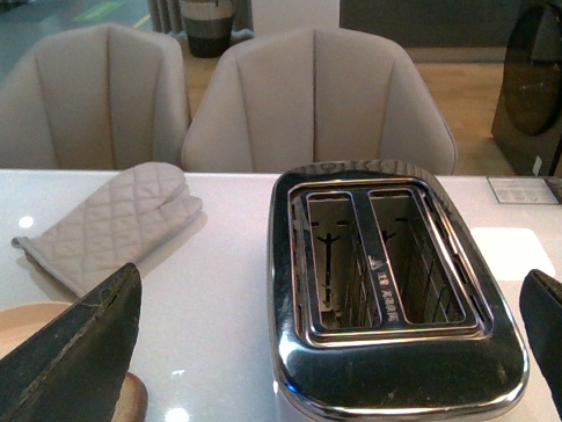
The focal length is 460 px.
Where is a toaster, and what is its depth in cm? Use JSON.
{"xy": [399, 350], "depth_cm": 26.8}
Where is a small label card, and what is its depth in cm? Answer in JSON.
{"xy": [512, 190], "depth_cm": 72.9}
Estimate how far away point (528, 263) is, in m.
0.597
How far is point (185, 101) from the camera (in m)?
0.904
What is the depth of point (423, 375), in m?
0.255
